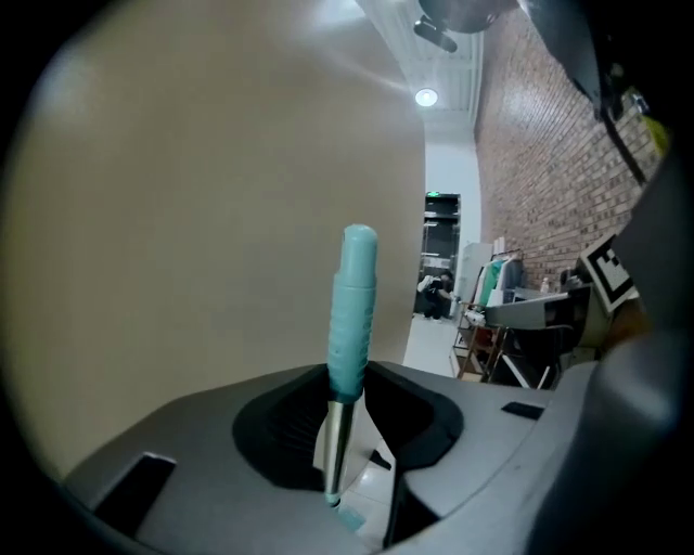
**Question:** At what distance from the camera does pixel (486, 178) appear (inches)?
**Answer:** 102.9 inches

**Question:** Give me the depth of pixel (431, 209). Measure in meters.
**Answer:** 3.858 meters

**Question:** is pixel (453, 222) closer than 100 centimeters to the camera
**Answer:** no

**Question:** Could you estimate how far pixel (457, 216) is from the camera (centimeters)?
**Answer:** 351.3 centimeters

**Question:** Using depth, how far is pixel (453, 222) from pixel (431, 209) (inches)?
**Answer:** 27.1 inches

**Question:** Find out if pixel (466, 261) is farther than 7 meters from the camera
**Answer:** no

